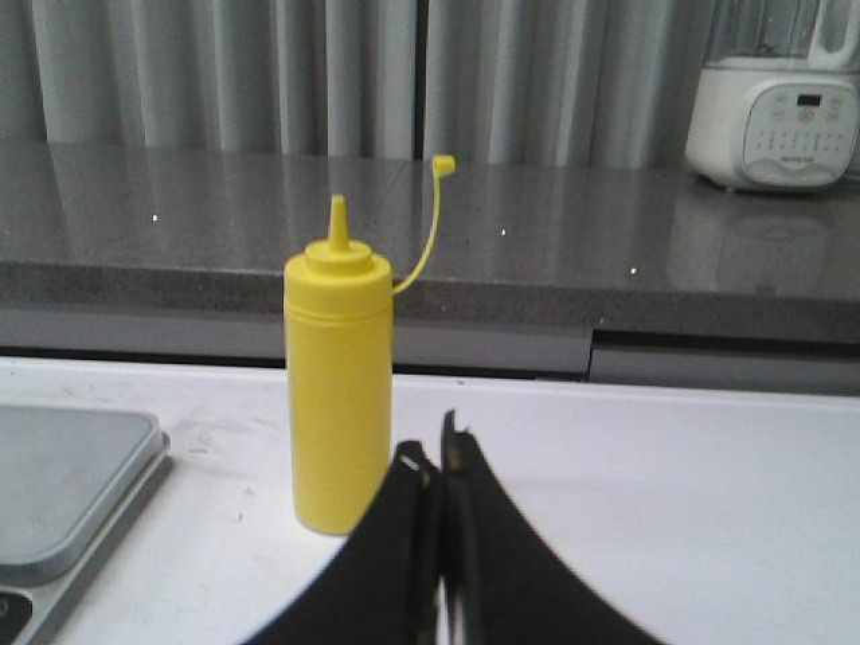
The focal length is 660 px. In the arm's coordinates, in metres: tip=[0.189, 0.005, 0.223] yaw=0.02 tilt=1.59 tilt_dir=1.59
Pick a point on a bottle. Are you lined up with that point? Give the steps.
Bottle: pixel (339, 294)
Where the gripper would land if lowered straight down: below the image
Offset right in the image ≈ -0.053 m
Offset up in the image ≈ 0.236 m
Image right, in the arm's axes = (cos(yaw), sin(yaw)) = (cos(0.02), sin(0.02)) = (1.000, 0.020)
Image up, in the arm's axes = (-sin(yaw), cos(yaw)) = (-0.020, 1.000)
Move = offset right × image right + offset up × image up = -0.053 × (1.000, 0.020) + 0.236 × (-0.020, 1.000) = (-0.058, 0.235) m
Target = tip + move = (0.189, 0.005) + (-0.058, 0.235) = (0.131, 0.240) m
Distance to move = √((-0.058)² + 0.235²) = 0.242 m
Lined up (within 0.02 m)? 0.242 ≥ 0.02, so no
